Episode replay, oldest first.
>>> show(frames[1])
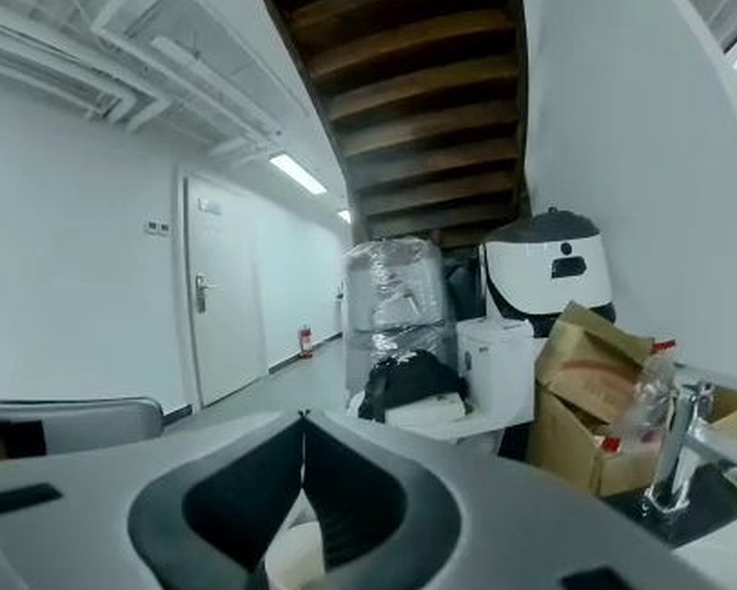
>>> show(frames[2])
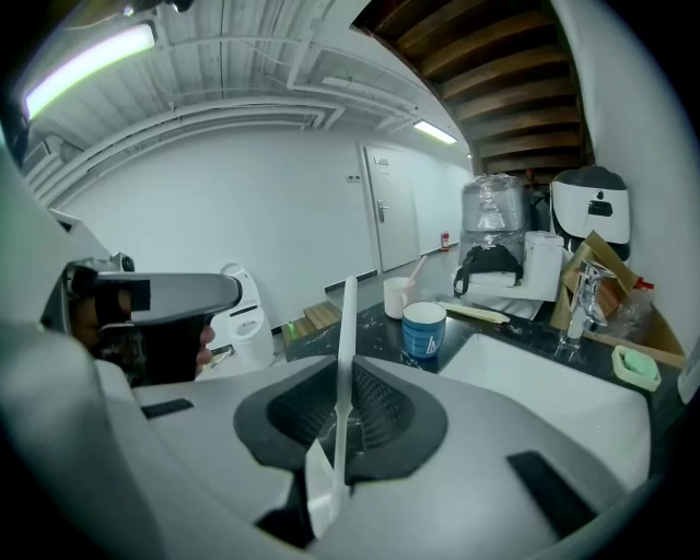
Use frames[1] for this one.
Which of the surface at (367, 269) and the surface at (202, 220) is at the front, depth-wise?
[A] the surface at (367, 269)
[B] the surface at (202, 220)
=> [A]
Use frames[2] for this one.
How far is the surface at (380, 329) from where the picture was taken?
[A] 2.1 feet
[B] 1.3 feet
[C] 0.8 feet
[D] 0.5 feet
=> [B]
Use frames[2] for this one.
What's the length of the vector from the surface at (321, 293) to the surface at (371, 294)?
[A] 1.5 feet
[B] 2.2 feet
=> [B]
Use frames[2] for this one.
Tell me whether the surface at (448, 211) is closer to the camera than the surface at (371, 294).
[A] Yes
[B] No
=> [B]
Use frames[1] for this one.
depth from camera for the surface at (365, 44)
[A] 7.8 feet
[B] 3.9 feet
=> [B]
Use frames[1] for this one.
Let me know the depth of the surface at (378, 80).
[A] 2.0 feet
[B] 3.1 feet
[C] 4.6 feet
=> [C]
